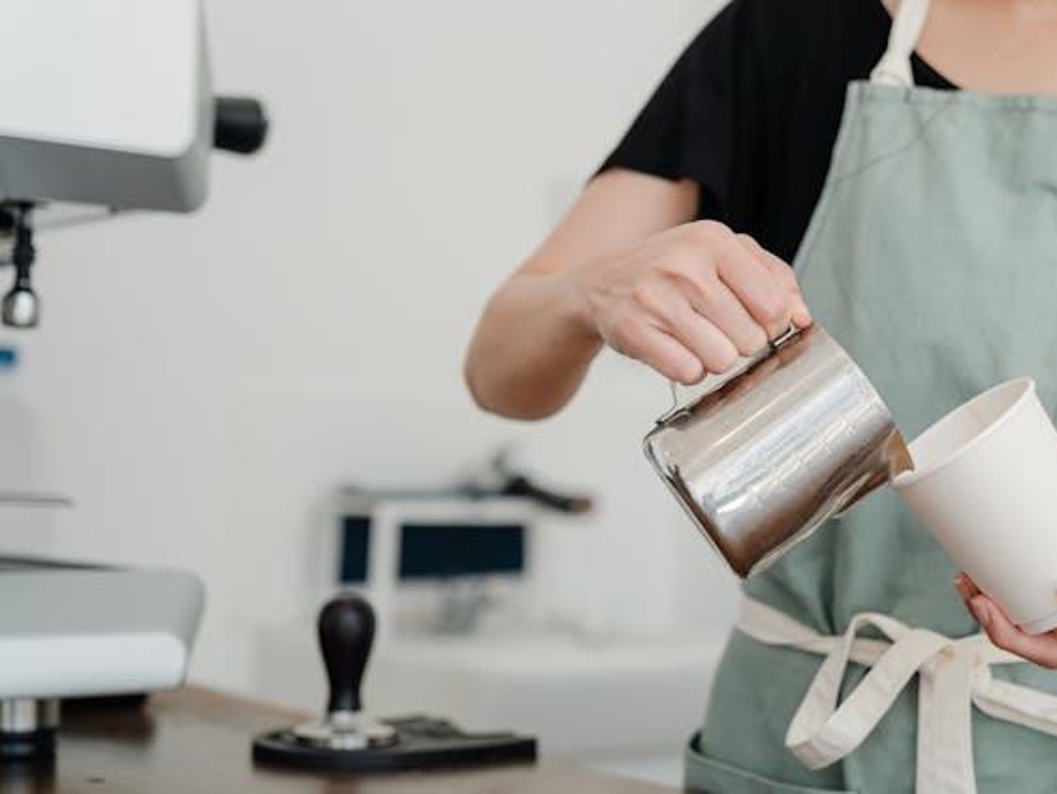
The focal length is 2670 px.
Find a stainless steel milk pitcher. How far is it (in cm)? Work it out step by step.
Position in the image: (777, 448)
Edges: (681, 505), (875, 390)
Apparent size = sqrt((875 - 681)**2 + (505 - 390)**2) = 226 px
True size ~ 10.3 cm
Distance from the camera = focal length * true size / apparent size = 2670 * 10.3 / 226 = 121.7 cm
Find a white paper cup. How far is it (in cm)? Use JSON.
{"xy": [1012, 505], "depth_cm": 125.1}
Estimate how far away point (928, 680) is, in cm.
148.5
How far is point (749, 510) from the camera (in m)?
1.215
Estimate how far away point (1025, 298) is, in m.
1.526
